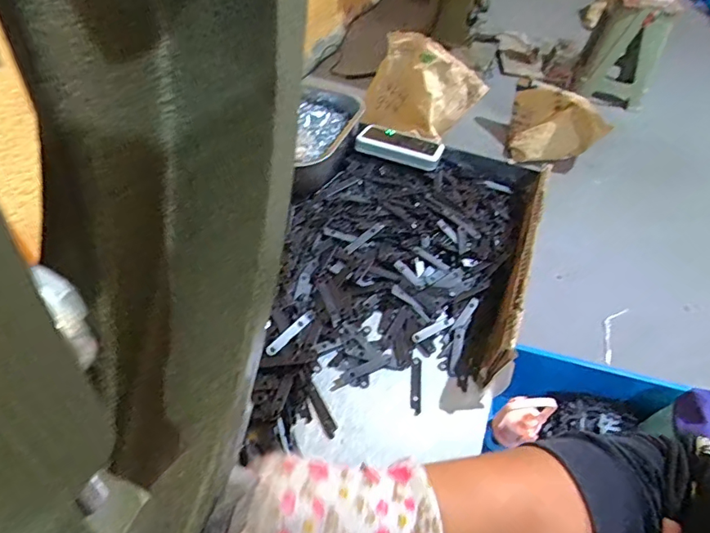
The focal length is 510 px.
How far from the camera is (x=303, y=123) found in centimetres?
60.6

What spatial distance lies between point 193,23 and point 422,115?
6.077ft

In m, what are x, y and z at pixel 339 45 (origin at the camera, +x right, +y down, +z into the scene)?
(-0.080, -1.169, 2.686)

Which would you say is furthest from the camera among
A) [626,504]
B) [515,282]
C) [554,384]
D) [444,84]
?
[444,84]

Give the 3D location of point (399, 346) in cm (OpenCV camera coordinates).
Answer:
(4.0, 7.1, 45.4)

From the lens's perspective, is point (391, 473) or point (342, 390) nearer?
point (391, 473)

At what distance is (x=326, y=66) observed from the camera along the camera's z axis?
2.733 m

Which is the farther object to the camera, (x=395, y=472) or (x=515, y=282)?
(x=515, y=282)

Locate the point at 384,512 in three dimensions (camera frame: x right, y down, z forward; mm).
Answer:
(15, 126, 262)

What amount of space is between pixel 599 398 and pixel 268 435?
1114 millimetres

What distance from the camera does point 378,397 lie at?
1.372 ft

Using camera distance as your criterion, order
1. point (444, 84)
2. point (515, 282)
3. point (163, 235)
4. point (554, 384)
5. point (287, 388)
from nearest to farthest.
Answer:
point (163, 235) → point (287, 388) → point (515, 282) → point (554, 384) → point (444, 84)

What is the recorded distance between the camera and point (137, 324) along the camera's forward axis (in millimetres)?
144

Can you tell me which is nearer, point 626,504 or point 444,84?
point 626,504

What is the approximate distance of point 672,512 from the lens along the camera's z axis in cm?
29.0

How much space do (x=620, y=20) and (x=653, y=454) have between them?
8.341 ft

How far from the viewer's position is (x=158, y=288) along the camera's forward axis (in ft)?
0.467

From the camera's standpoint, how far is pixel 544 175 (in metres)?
0.590

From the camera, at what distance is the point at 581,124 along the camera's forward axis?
2.224m

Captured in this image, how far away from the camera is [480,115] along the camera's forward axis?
2.480m

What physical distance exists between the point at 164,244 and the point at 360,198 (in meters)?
0.421

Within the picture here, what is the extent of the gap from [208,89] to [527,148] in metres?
2.125

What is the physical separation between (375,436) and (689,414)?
103.5 centimetres
